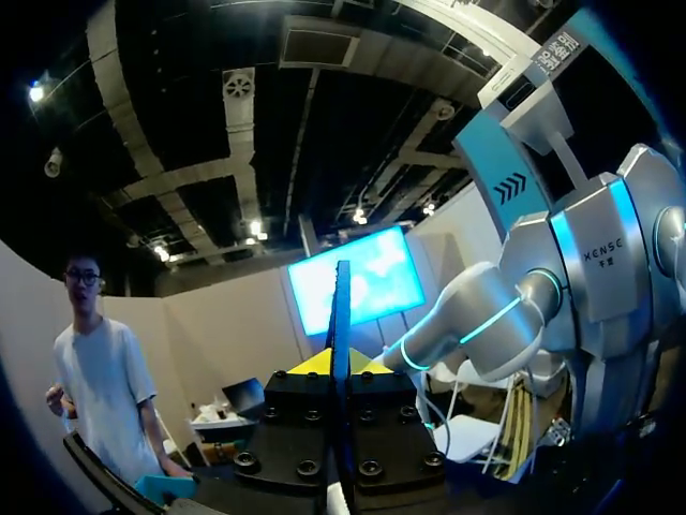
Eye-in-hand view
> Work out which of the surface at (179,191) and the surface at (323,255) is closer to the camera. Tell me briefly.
the surface at (323,255)
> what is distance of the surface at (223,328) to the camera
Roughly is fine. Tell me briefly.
About 2.0 m from the camera.
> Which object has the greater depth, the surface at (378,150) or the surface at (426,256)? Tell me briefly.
The surface at (378,150) is further.
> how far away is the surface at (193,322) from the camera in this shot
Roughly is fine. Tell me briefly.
Close to 2.0 m.
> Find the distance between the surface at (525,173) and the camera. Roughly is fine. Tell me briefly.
1.5 m, roughly.
